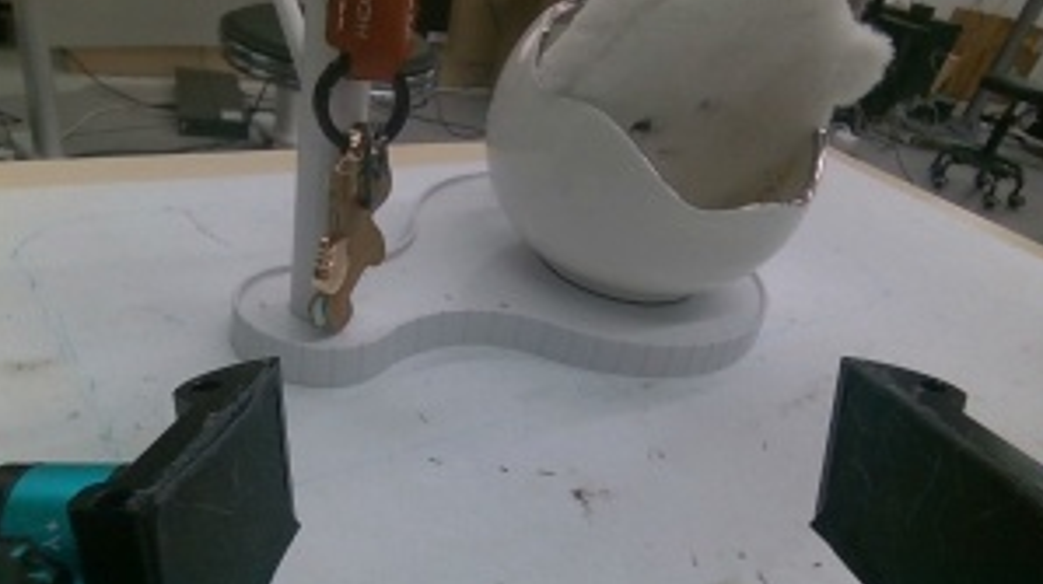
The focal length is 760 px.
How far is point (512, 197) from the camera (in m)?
0.30
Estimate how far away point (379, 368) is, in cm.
27.0
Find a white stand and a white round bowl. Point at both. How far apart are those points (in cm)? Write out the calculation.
White stand: at (467, 292), depth ≈ 30.4 cm
White round bowl: at (645, 250), depth ≈ 28.3 cm
Difference in the image plane ≈ 6.8 cm
Depth difference = 30.4 - 28.3 = 2.1 cm
Total distance = √(difference in the image plane² + depth difference²) = √(6.8² + 2.1²) = 7.1 cm
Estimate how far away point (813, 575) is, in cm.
23.3
